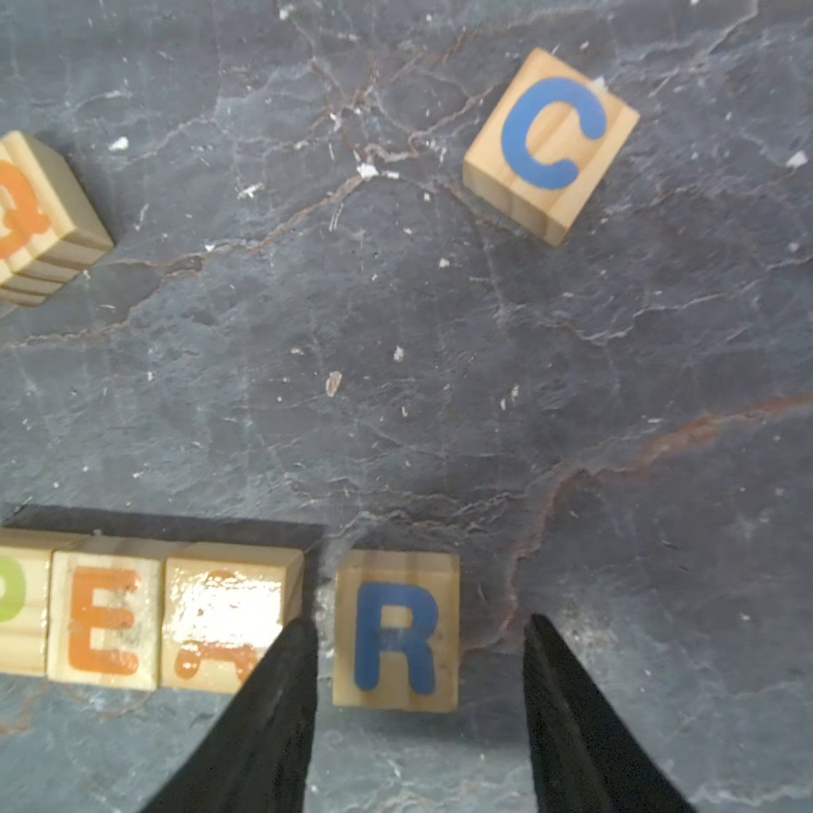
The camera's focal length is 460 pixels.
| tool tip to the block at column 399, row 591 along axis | 1.4 cm. |
